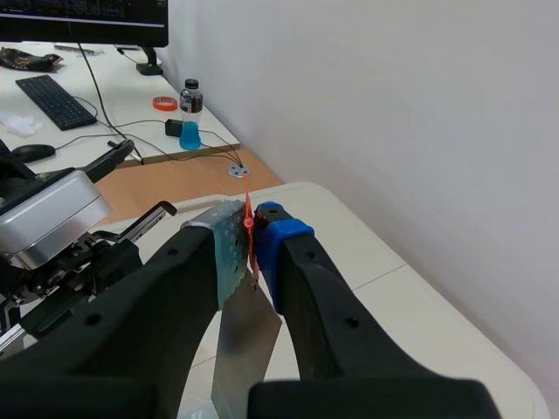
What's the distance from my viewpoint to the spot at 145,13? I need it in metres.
I'd say 1.25 m.
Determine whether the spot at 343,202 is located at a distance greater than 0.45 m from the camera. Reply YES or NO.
YES
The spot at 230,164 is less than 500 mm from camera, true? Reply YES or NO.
NO
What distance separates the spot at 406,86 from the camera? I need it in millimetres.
667 mm.
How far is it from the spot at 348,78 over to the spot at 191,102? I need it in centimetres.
Best guess: 49 cm.
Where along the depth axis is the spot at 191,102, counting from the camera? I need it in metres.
Approximately 1.02 m.
